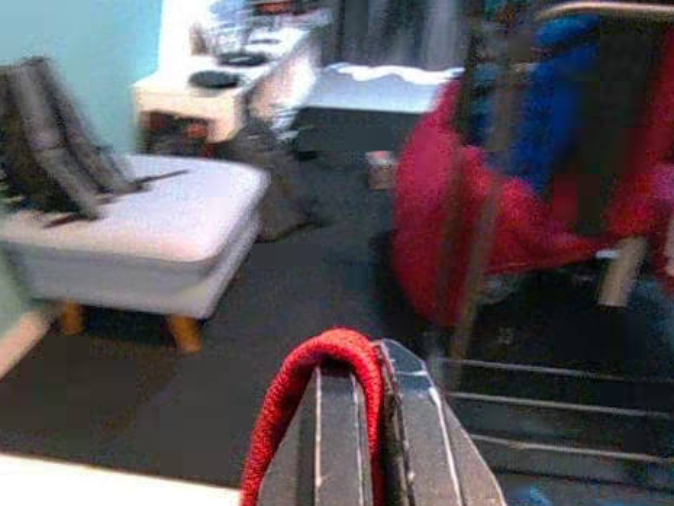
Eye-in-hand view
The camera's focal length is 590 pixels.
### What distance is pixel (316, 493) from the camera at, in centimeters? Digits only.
6.8

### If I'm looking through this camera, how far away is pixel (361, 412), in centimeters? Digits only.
8.0

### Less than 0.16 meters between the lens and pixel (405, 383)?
yes

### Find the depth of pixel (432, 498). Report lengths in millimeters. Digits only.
69

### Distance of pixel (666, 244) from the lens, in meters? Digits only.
1.157

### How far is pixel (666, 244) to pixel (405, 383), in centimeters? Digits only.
124.3

